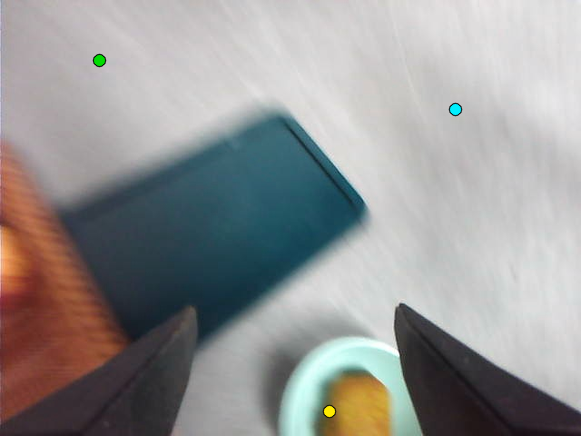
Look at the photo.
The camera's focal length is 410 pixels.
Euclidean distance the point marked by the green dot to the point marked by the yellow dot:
41.3 cm
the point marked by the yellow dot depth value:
32.8 cm
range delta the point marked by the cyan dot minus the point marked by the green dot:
8.7 cm
